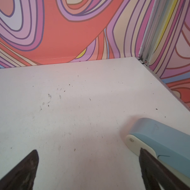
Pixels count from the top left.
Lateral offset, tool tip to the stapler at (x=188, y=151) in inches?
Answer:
right: 4.5 inches
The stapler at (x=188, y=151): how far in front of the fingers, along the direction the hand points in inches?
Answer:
approximately 0.7 inches
